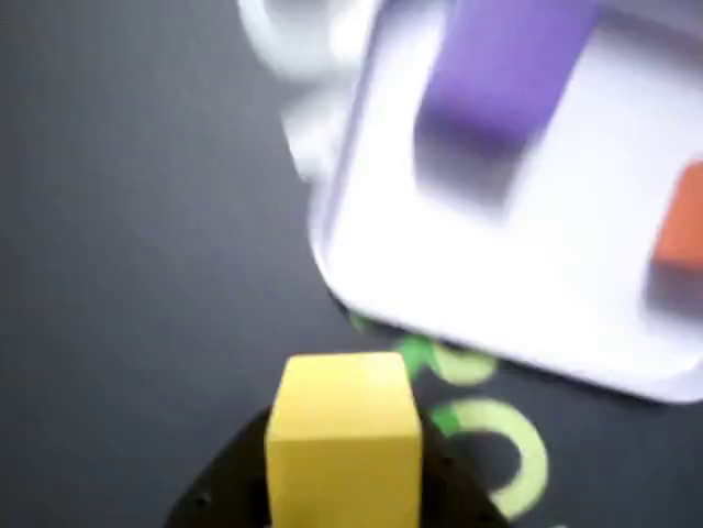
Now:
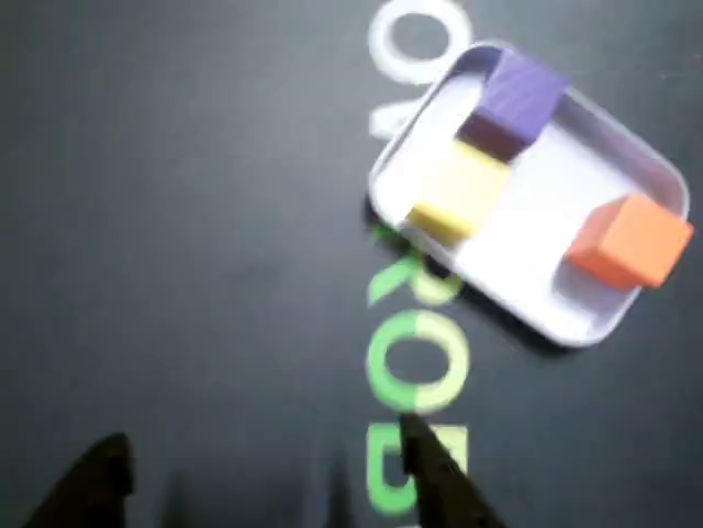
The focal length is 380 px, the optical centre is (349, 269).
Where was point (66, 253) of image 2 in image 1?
[38, 429]
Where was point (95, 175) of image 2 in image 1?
[21, 339]
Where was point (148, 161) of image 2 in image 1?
[63, 300]
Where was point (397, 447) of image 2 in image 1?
out of view
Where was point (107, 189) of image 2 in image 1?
[39, 349]
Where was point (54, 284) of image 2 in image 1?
[44, 462]
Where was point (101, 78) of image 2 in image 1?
out of view
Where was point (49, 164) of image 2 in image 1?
out of view
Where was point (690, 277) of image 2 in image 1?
out of view
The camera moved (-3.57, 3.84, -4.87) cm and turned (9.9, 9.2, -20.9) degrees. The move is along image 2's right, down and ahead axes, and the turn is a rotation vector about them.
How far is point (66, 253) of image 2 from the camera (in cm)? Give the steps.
Same point in image 1: (38, 429)
Lens distortion: small
With the camera's turn undone = (38, 429) rotated by (-9.9, -9.2, 20.9) degrees = (-174, 378)
Shift in x = -174 − 66 = -240 px
Pixels from centre = -174 − 349 = -523 px
Depth = (focal length × move right − pixels from centre × move ahead) ÷ shift = (380 × (-3.57) − (-523) × (-4.87)) ÷ (-240) = (-1356.6 − 2547.01) ÷ (-240) = -3903.61 ÷ (-240) = 16.3 cm
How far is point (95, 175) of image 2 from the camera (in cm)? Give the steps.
Same point in image 1: (21, 339)
Lens distortion: small
With the camera's turn undone = (21, 339) rotated by (-9.9, -9.2, 20.9) degrees = (-130, 265)
Shift in x = -130 − 95 = -225 px
Pixels from centre = -130 − 349 = -479 px
Depth = (focal length × move right − pixels from centre × move ahead) ÷ shift = (380 × (-3.57) − (-479) × (-4.87)) ÷ (-225) = (-1356.6 − 2332.73) ÷ (-225) = -3689.33 ÷ (-225) = 16.4 cm
